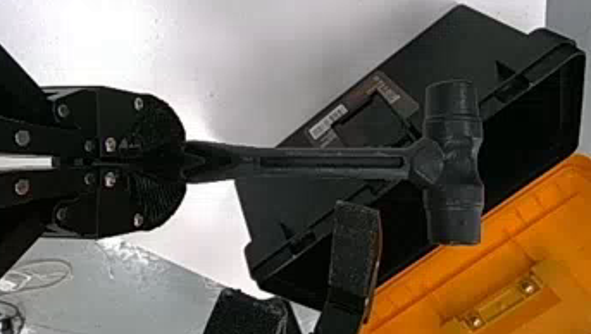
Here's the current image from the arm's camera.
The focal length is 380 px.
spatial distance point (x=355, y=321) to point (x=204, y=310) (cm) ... 224.6
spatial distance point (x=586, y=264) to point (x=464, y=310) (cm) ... 14.2
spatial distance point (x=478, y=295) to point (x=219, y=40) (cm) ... 41.4
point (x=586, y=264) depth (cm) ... 40.5
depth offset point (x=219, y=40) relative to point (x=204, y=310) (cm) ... -192.4
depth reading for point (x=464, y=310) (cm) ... 45.2
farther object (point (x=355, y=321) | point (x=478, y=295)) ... point (x=478, y=295)
